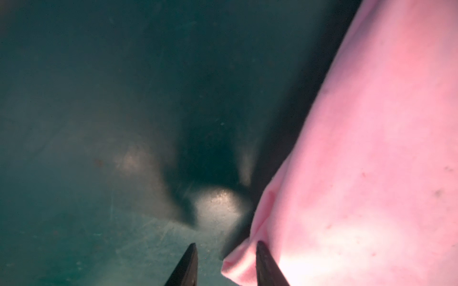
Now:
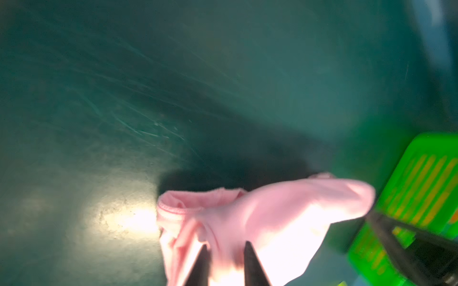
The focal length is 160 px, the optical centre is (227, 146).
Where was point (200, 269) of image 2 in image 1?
on the gripper
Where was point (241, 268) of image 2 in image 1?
moved
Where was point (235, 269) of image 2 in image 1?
moved
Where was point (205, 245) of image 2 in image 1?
moved
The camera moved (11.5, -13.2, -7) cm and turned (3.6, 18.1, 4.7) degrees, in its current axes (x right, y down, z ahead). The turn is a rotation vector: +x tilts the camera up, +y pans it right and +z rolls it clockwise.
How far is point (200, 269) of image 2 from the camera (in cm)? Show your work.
Match in image 1: it moves with the camera, so can't triangulate
Depth ~ 7.0 cm
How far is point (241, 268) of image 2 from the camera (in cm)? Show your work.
Match in image 1: it moved, so can't triangulate
Depth ~ 8.8 cm
